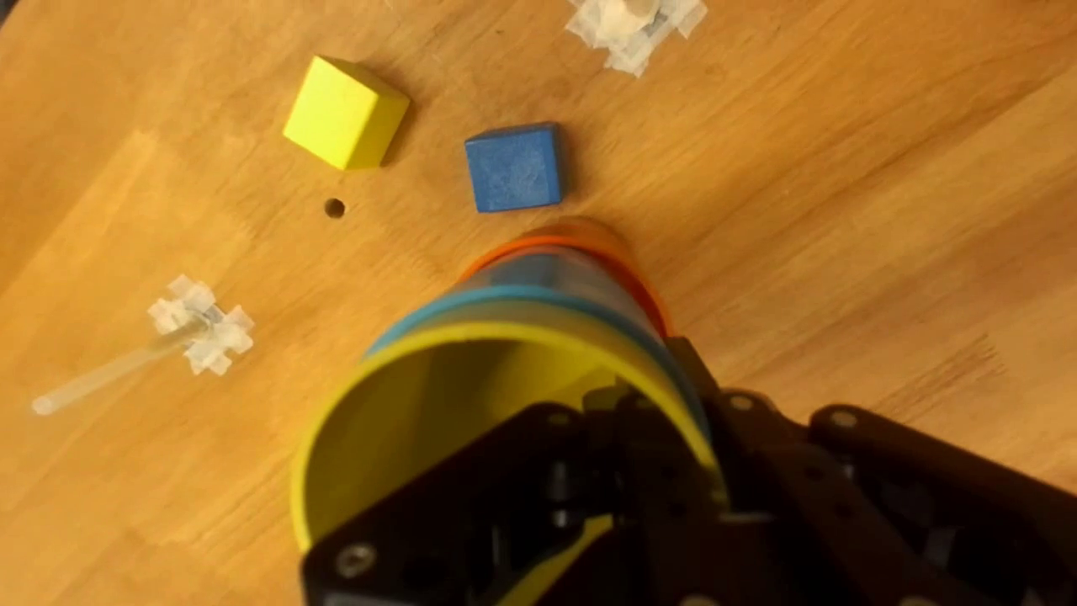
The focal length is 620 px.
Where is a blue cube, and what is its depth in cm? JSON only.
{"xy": [514, 154], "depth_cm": 23.5}
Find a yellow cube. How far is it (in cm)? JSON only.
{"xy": [349, 108], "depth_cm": 23.7}
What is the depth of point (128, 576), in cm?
38.6
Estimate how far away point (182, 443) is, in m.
0.343
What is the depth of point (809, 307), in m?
0.273
